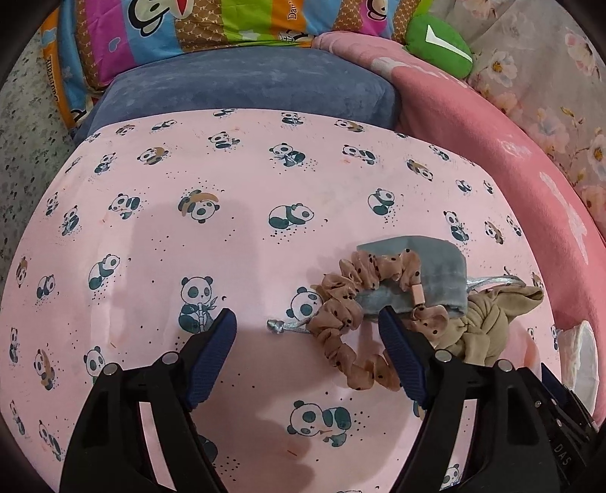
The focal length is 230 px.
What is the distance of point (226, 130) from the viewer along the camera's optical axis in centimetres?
21.5

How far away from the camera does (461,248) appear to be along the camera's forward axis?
180 mm

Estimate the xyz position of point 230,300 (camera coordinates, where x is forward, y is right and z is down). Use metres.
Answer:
(0.127, -0.045, 0.029)

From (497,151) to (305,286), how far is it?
1.463ft

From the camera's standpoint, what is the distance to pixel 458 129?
0.365 meters

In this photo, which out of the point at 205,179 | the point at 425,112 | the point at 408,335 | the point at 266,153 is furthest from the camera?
the point at 425,112

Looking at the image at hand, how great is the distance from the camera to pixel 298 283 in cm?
13.9

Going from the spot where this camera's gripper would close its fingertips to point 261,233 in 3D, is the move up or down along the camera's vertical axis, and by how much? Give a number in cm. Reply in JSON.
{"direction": "up", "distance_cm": 4.5}

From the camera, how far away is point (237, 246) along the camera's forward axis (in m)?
0.146

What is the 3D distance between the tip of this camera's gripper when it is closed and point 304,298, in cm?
0.8

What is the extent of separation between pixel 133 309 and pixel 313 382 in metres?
0.117

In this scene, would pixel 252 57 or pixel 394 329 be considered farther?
pixel 252 57

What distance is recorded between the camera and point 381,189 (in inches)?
7.72

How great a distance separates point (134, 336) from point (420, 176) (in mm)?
286

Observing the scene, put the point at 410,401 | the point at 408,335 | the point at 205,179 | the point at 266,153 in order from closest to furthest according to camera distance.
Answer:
the point at 408,335 < the point at 410,401 < the point at 205,179 < the point at 266,153

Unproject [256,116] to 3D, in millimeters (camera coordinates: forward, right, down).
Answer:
(235, -60, -153)

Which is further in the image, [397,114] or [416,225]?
[397,114]

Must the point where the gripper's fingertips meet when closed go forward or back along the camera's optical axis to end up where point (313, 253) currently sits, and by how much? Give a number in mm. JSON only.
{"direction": "forward", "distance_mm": 22}

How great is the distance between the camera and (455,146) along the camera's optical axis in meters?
0.389

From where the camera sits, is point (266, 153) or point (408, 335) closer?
point (408, 335)

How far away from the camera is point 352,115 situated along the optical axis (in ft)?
1.552

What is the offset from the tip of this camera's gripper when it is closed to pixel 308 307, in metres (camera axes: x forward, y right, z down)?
(0.002, 0.000, -0.001)

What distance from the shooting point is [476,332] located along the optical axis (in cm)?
10.0

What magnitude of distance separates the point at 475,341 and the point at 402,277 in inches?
2.25

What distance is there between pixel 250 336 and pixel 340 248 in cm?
8.1

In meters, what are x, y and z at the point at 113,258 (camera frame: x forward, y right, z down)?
(0.124, -0.141, 0.007)
